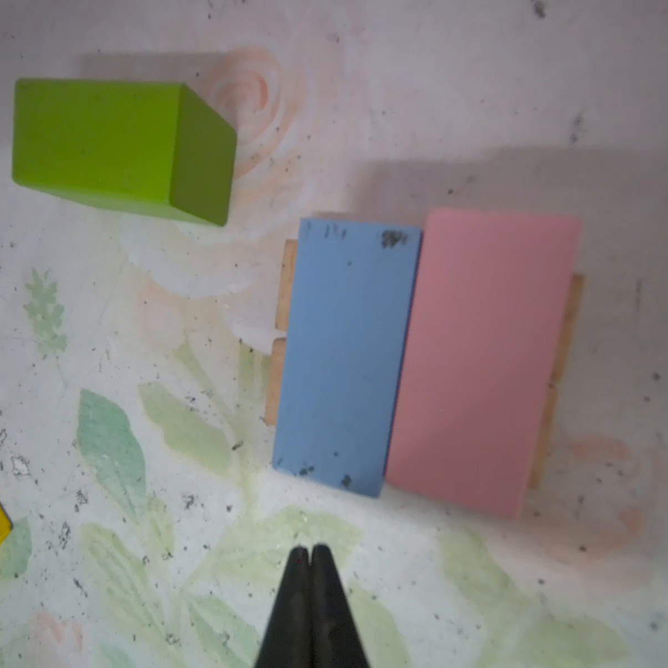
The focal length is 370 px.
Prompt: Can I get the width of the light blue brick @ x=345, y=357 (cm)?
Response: around 2.8 cm

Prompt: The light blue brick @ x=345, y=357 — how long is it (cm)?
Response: around 5.9 cm

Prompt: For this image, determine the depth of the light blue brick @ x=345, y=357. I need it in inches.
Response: around 3.5 in

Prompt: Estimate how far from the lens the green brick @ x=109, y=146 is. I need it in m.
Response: around 0.104 m

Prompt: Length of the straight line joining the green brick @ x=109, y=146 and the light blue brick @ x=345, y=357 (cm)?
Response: around 8.6 cm

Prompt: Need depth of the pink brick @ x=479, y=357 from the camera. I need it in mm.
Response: around 80 mm

